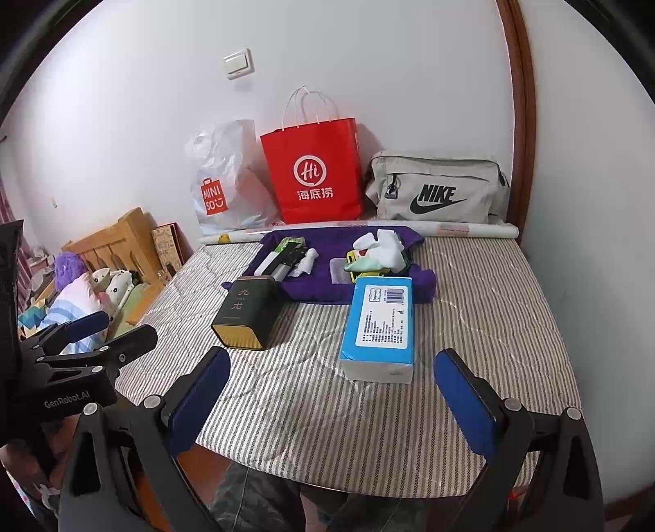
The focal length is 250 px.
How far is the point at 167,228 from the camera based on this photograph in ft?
2.946

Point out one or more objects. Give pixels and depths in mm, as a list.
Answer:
- purple cloth (315,287): 440 mm
- dark green tin (246,313): 371 mm
- white crumpled cloth (383,246): 434 mm
- blue tissue pack (381,323): 323 mm

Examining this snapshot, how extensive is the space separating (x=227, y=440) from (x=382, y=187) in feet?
2.050

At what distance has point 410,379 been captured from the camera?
298mm

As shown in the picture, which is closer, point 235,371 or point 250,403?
point 250,403

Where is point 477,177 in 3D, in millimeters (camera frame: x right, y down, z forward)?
(354, -247, 511)

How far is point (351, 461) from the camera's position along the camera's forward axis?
241 mm

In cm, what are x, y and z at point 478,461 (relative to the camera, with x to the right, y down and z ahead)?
(17.4, 21.9, 20.4)

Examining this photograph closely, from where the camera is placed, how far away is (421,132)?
1.927 ft

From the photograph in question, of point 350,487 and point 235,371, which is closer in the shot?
point 350,487

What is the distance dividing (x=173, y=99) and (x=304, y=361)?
0.929 meters

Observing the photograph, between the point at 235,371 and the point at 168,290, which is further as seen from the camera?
the point at 168,290

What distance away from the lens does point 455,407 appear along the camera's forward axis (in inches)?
3.47

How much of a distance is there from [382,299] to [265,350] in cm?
20.5

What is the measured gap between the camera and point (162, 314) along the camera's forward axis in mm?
496

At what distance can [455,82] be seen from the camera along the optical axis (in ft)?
1.532

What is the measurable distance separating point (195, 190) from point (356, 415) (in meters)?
0.719

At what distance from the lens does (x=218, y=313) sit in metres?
0.381
